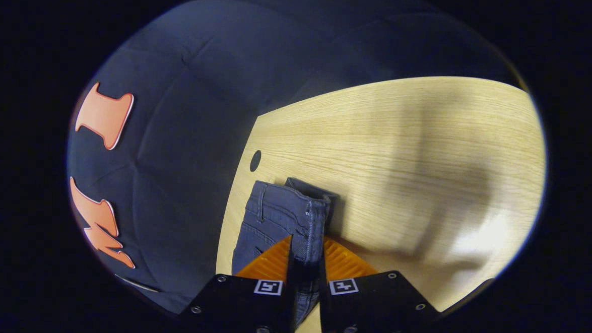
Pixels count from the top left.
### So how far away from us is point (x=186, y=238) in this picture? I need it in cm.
39.2 cm.

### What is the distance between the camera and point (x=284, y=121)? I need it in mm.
332 mm.

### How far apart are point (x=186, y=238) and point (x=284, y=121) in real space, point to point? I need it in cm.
51.4 cm.

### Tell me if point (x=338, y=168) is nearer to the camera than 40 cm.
Yep.

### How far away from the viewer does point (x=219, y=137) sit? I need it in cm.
44.5 cm.

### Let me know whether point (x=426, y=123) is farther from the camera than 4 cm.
Yep.

